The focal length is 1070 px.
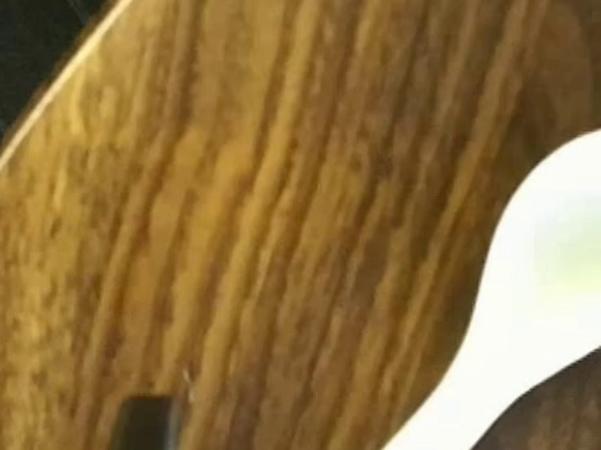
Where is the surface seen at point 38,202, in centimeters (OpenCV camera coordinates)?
(-4.4, -0.4, 18.1)

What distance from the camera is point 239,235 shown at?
190mm

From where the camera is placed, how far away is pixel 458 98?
0.193 meters

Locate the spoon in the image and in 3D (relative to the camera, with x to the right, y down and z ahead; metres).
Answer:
[556, 275], at (0.046, 0.009, 0.196)

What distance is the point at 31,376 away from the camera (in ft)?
0.617

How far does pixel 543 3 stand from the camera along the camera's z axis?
0.630ft

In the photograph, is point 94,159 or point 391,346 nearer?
point 94,159

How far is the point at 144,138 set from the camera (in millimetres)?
182

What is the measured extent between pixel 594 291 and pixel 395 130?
0.156 ft

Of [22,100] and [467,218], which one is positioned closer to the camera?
[467,218]

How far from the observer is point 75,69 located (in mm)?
177

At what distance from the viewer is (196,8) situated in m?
0.179

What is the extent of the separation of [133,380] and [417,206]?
0.198 feet

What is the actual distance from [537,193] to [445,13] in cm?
3.5

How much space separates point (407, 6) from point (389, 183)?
1.20 inches

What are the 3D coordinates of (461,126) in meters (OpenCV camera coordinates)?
(0.028, -0.017, 0.194)

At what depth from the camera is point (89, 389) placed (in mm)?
191
